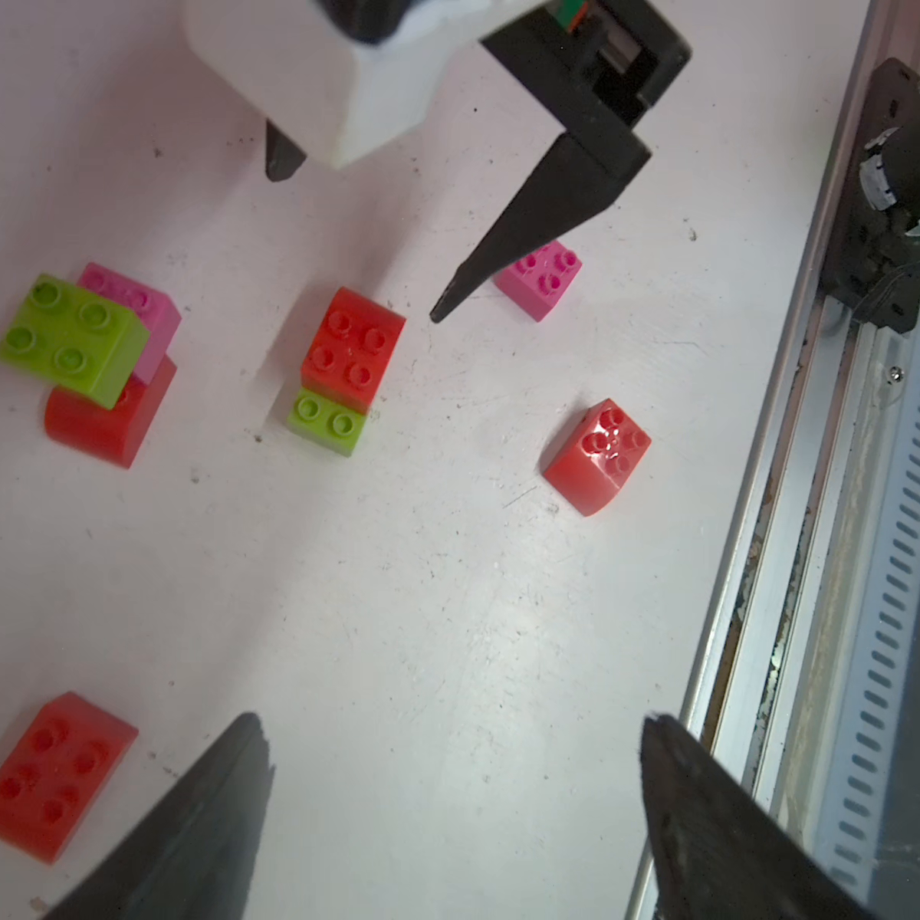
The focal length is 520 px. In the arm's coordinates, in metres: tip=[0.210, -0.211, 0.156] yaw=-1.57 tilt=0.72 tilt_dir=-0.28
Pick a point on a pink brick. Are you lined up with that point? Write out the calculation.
Pink brick: pixel (158, 314)
Where the gripper would land if lowered straight down: (372, 644)
Offset right in the image: about -0.090 m
Offset up in the image: about 0.121 m
Image right, in the arm's axes = (cos(yaw), sin(yaw)) = (cos(-1.57), sin(-1.57)) = (0.001, -1.000)
Image up, in the arm's axes = (-sin(yaw), cos(yaw)) = (1.000, 0.001)
Move = offset right * image right + offset up * image up = -0.090 * (0.001, -1.000) + 0.121 * (1.000, 0.001) = (0.121, 0.090) m
Target = tip + move = (0.210, -0.211) + (0.121, 0.090) = (0.331, -0.121) m
Distance to move = sqrt(0.121^2 + 0.090^2) = 0.151 m
Lined up (within 0.02 m)? 0.151 >= 0.02, so no
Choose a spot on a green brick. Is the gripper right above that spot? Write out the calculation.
Green brick: pixel (76, 340)
Where the gripper would land if lowered straight down: (372, 644)
Offset right in the image: about -0.108 m
Offset up in the image: about 0.102 m
Image right, in the arm's axes = (cos(yaw), sin(yaw)) = (cos(-1.57), sin(-1.57)) = (0.001, -1.000)
Image up, in the arm's axes = (-sin(yaw), cos(yaw)) = (1.000, 0.001)
Move = offset right * image right + offset up * image up = -0.108 * (0.001, -1.000) + 0.102 * (1.000, 0.001) = (0.102, 0.108) m
Target = tip + move = (0.210, -0.211) + (0.102, 0.108) = (0.312, -0.103) m
Distance to move = sqrt(0.102^2 + 0.108^2) = 0.149 m
Lined up (within 0.02 m)? 0.149 >= 0.02, so no
